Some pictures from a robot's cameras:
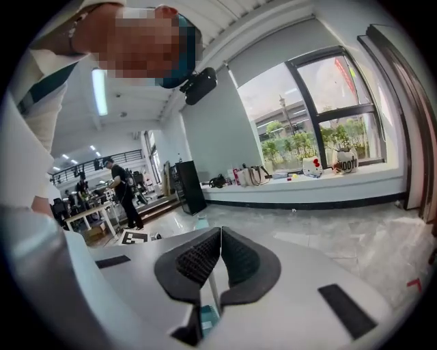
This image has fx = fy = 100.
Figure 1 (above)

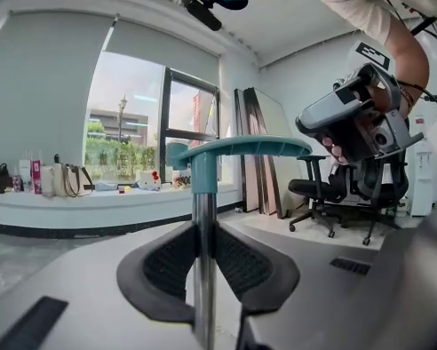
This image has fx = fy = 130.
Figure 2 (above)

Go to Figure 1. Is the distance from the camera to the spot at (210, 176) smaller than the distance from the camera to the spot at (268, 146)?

Nope

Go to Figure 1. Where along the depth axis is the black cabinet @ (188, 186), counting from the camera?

Approx. 214 cm

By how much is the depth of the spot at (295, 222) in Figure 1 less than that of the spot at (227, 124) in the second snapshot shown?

102 cm

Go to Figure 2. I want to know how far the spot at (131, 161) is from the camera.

Approx. 141 cm

